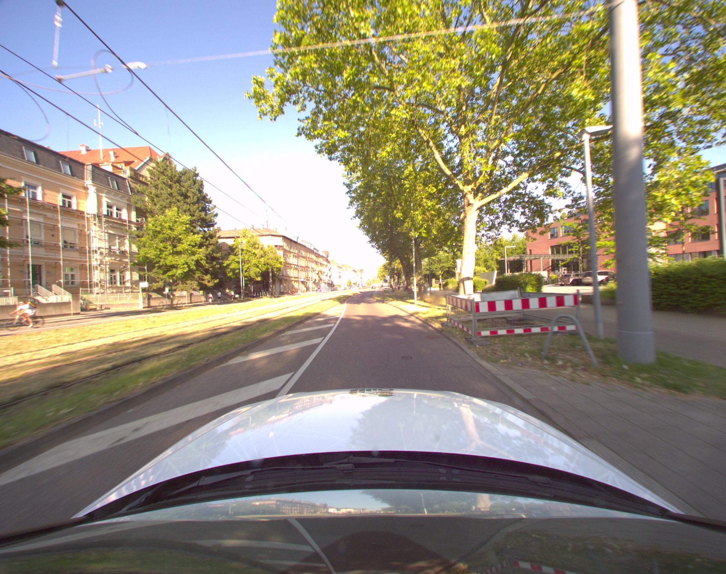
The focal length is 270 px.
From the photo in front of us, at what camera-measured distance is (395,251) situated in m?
34.6

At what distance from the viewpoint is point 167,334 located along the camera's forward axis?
10243 mm

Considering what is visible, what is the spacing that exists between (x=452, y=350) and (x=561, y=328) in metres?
2.78

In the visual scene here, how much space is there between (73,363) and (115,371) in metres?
1.75

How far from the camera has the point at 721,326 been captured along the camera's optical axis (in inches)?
261

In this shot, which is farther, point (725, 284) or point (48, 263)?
point (48, 263)

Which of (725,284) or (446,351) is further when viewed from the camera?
(725,284)

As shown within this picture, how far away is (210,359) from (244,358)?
744 mm

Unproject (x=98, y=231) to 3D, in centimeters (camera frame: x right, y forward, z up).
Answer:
(-3358, 3379, 665)

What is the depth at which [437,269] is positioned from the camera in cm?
6839

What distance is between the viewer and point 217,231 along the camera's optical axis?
4385 centimetres

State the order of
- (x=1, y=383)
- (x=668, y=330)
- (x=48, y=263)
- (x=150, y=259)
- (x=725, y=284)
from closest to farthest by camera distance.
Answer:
1. (x=1, y=383)
2. (x=668, y=330)
3. (x=725, y=284)
4. (x=150, y=259)
5. (x=48, y=263)

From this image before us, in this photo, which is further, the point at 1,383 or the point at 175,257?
the point at 175,257

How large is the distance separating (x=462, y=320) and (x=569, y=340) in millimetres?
3488

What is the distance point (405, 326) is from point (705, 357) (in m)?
7.31

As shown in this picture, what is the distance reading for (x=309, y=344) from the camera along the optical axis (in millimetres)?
7593

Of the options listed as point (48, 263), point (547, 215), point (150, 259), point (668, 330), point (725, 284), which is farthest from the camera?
point (48, 263)

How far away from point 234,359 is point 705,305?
44.4 feet

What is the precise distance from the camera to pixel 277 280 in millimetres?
72499

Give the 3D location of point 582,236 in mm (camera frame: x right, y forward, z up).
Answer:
(29882, 37911, 6654)

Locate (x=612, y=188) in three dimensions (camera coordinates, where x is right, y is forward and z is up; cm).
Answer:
(405, 450, 159)

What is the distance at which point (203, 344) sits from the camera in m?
7.97

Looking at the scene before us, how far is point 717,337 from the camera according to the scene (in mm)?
5734
